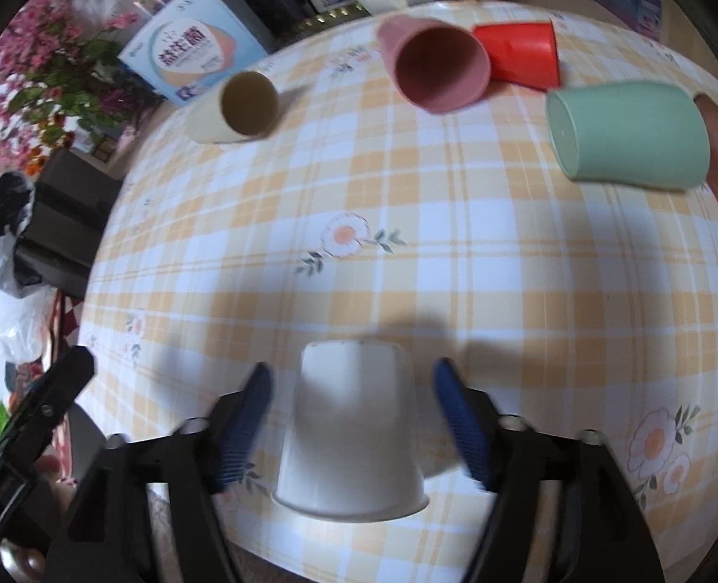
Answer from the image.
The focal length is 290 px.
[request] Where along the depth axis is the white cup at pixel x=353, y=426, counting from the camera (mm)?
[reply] 89
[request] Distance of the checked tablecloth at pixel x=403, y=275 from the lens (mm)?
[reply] 158
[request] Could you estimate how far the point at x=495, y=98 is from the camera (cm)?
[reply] 17.1
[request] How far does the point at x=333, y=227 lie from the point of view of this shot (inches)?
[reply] 7.3
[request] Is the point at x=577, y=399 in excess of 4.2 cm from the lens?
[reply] yes
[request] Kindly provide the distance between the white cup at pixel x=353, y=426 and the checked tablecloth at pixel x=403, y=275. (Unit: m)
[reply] 0.091
